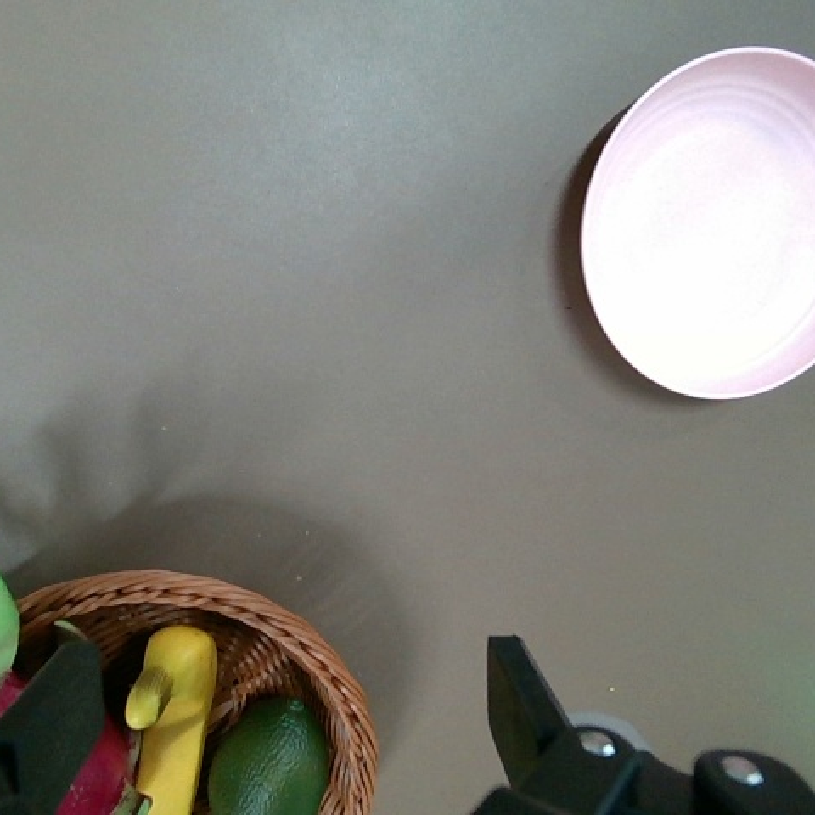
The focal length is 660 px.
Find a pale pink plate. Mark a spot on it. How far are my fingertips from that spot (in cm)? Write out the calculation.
Where the fingertips would meet: at (295, 649), depth ≈ 16.4 cm
Pale pink plate: at (732, 221), depth ≈ 39.8 cm
Ahead = object depth − fingertip depth = 39.8 − 16.4 = 23.4 cm
Right of the fingertips ≈ 25.2 cm
Down from the fingertips ≈ -17.5 cm
Distance = √(ahead² + right² + down²) = √(23.4² + 25.2² + (-17.5)²) = 38.6 cm
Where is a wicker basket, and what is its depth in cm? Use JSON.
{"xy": [297, 625], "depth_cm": 33.5}
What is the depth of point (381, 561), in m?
0.408
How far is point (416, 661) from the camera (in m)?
0.424
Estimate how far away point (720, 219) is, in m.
0.397
